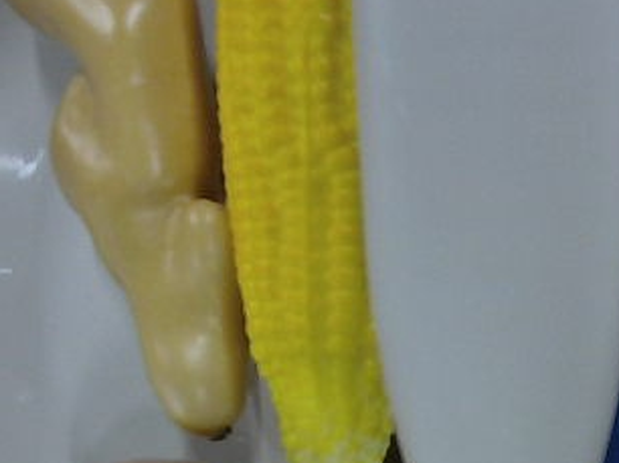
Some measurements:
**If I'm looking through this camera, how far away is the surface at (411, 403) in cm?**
10.6 cm

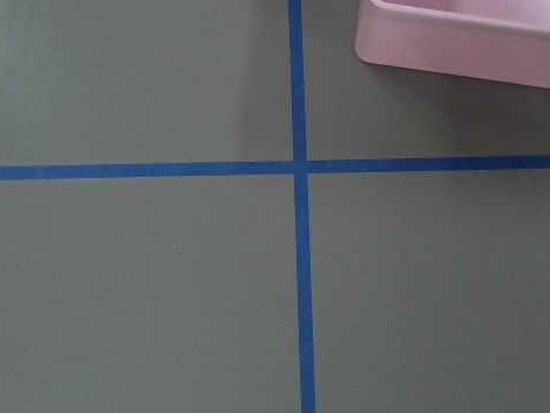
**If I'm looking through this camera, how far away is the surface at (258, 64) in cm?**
40.4 cm

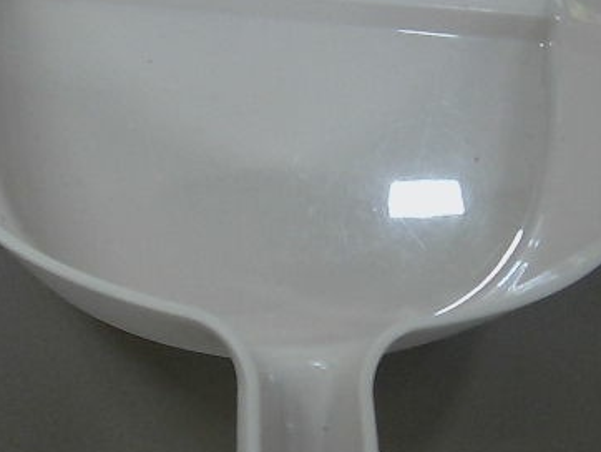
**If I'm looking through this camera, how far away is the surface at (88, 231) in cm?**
23.8 cm

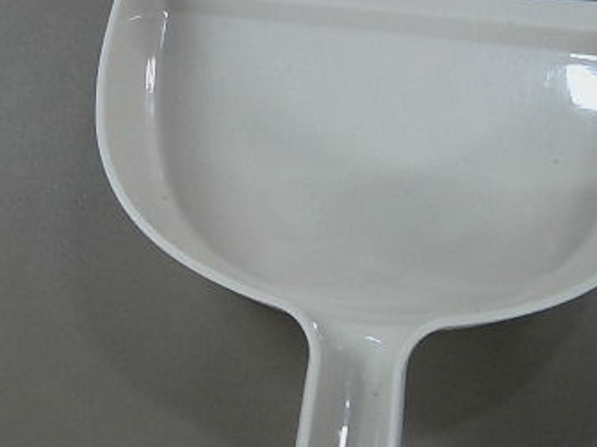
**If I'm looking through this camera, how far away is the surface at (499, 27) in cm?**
31.4 cm

